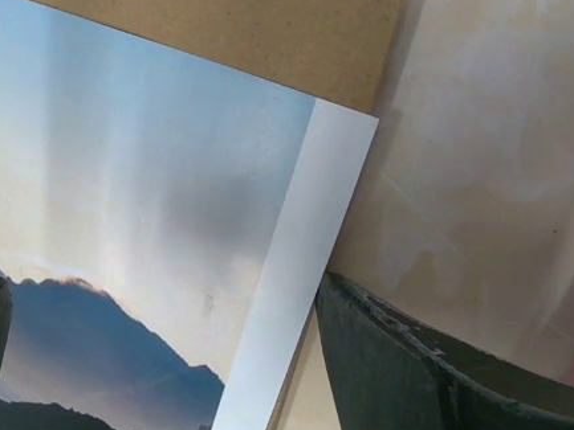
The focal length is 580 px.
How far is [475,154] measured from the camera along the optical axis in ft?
0.438

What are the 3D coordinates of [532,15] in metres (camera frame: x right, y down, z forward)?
(0.047, -0.040, 0.123)

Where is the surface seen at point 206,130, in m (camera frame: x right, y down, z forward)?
(-0.023, -0.024, 0.158)

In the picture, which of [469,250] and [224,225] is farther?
[224,225]

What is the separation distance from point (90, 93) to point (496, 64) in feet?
0.367

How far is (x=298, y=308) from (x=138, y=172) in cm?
6.3

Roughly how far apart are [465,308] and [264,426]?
72 millimetres

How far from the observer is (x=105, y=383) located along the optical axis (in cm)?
20.0

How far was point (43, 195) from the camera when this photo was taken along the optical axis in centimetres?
19.0

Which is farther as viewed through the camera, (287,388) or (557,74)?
(287,388)

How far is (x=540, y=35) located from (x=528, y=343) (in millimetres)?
67

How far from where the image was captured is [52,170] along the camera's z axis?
185 millimetres

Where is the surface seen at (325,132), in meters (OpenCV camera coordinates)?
(0.009, -0.020, 0.145)

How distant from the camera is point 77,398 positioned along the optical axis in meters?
0.209

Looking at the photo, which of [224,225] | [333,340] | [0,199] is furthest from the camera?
[0,199]

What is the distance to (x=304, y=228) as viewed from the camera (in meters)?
0.154

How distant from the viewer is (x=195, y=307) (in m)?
0.175

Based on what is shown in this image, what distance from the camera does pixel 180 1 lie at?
5.93 inches

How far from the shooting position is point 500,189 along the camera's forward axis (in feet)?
0.439

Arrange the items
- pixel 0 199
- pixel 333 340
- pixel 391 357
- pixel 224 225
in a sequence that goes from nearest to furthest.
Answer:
pixel 391 357 < pixel 333 340 < pixel 224 225 < pixel 0 199

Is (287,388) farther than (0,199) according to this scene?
No

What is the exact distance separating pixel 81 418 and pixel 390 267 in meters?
0.138

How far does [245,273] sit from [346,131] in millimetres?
50
